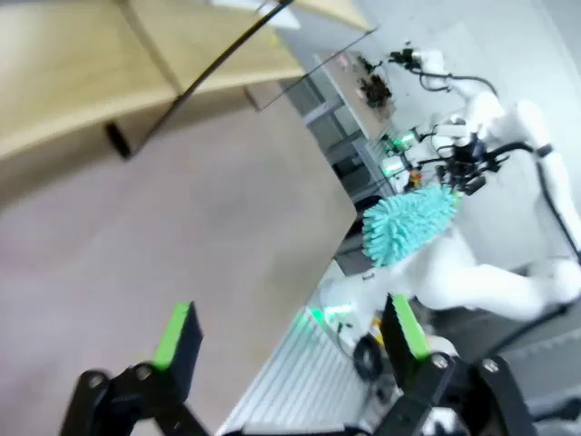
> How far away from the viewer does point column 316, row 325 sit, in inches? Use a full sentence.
Along the camera's viewing axis, point column 316, row 325 is 34.3 in out.
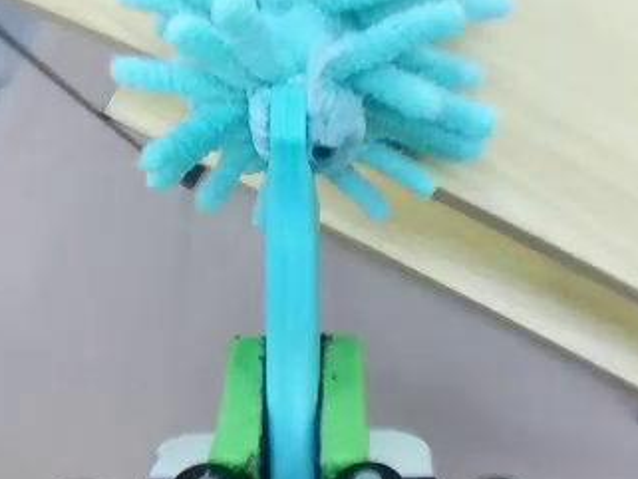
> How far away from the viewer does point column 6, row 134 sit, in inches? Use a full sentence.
Along the camera's viewing axis, point column 6, row 134 is 23.1 in out.
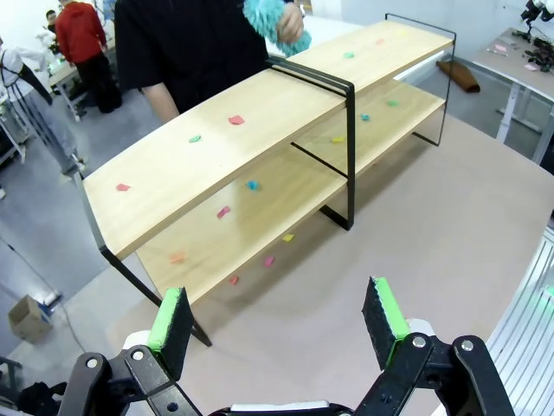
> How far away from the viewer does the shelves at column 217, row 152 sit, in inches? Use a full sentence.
Along the camera's viewing axis, the shelves at column 217, row 152 is 16.2 in out.
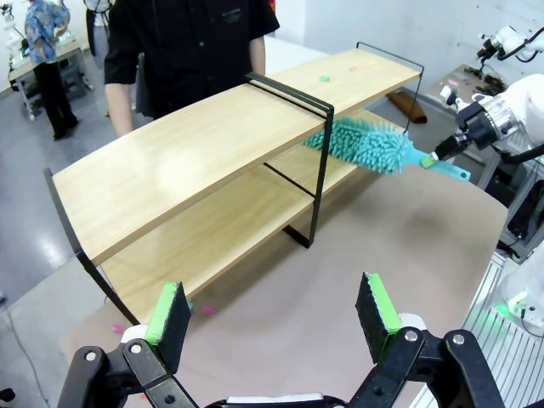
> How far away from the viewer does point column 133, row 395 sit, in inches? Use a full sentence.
Along the camera's viewing axis, point column 133, row 395 is 18.5 in out.
